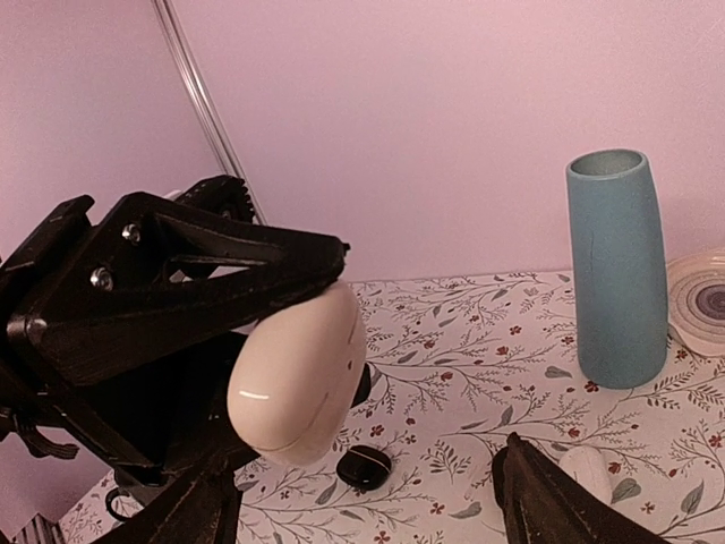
Distance from the claw tips to the teal vase at pixel (617,248) is estimated at 255 mm.
From the fingertips, the distance to the white charging case at pixel (300,363) comes to 36 mm.
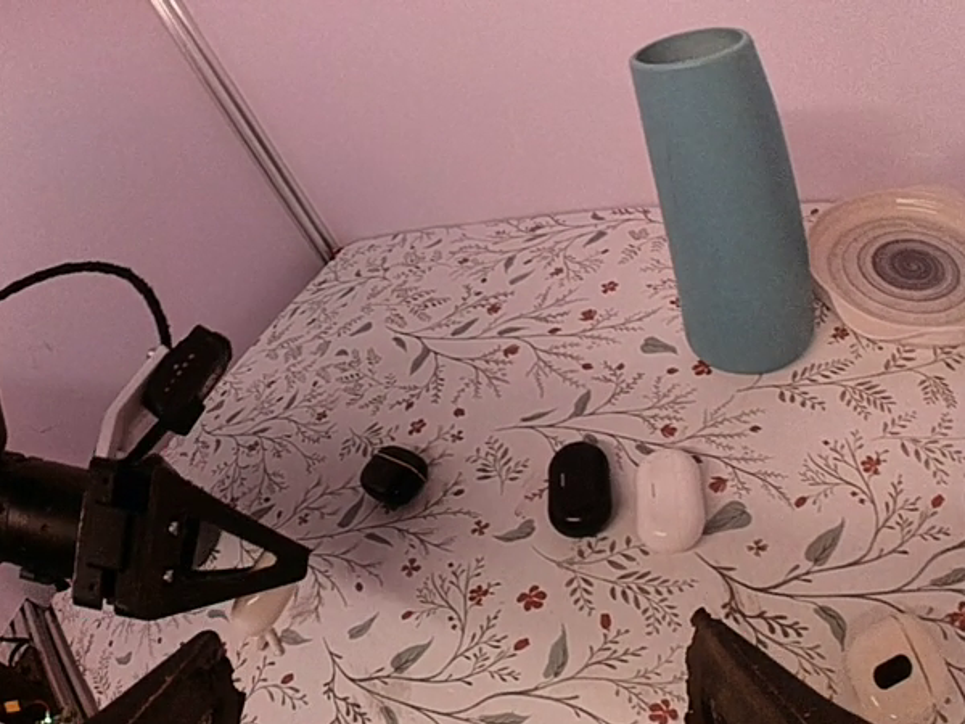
Distance from the claw tips to the teal vase at pixel (713,129) is estimated at 260 mm.
